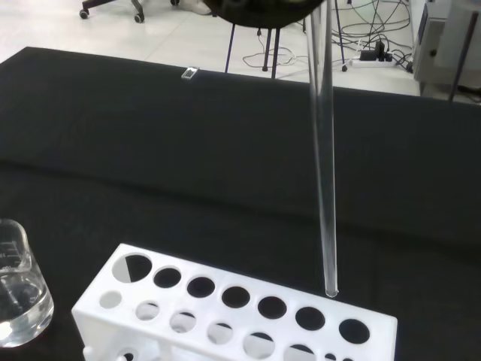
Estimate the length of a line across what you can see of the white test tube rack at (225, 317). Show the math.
Real size: about 19.8 cm
Opposite edges: (76, 302), (342, 302)
Apparent size = 342 - 76 = 266 px
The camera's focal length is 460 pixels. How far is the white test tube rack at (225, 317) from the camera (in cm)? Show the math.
Depth = focal length * real size / apparent size = 460 * 19.8 / 266 = 34.2 cm
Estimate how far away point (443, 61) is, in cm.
210.5
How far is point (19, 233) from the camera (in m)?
0.394
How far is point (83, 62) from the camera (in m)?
0.863
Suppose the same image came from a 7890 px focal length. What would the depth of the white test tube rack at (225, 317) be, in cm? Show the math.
Depth = focal length * real size / apparent size = 7890 * 19.8 / 266 = 587.3 cm
